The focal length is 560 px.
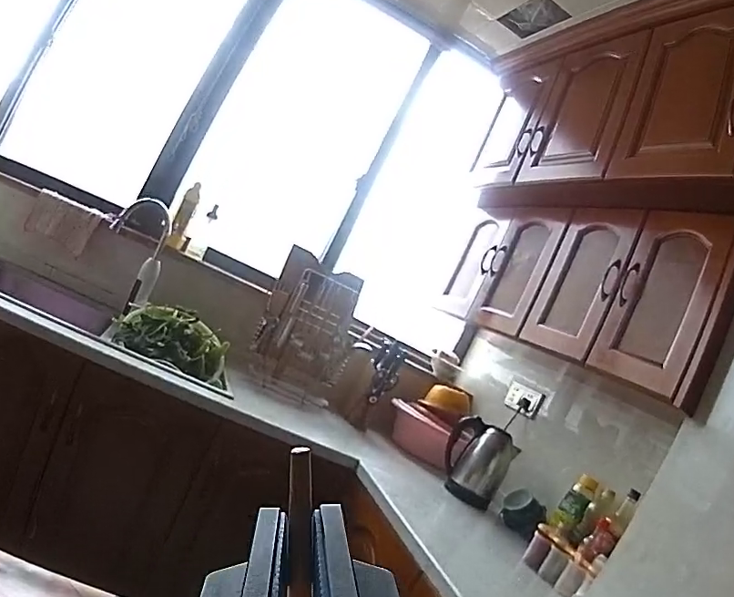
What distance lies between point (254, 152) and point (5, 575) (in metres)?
1.75

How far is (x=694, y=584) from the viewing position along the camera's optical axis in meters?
0.75

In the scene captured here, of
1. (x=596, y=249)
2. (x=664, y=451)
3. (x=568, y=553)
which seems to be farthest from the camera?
(x=596, y=249)

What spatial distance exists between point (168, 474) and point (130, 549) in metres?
0.24

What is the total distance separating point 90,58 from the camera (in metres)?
1.74

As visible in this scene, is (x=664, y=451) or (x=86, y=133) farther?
(x=86, y=133)

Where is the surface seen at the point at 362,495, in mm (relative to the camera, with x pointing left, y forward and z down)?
(4, 1256, 455)

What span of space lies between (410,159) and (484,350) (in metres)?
0.79

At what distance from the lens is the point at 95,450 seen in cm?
116.3

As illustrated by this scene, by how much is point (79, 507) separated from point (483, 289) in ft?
4.35

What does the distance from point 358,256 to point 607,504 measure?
1265 mm

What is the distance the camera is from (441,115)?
85.74 inches

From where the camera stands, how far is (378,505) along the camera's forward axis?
1.18m

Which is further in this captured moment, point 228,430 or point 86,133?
point 86,133

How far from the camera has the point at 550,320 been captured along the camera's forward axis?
142.6 centimetres

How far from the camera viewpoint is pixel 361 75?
2.06m

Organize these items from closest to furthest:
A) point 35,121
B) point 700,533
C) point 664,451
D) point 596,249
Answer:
point 700,533 → point 664,451 → point 596,249 → point 35,121

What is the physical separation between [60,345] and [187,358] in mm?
359

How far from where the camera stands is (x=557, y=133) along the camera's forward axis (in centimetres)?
154.2

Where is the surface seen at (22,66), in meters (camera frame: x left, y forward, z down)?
(1.188, 1.630, -0.892)

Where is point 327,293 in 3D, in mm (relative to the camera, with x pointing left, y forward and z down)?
(120, 1706, -14)

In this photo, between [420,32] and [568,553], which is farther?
[420,32]

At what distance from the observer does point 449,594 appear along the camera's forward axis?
2.726 ft
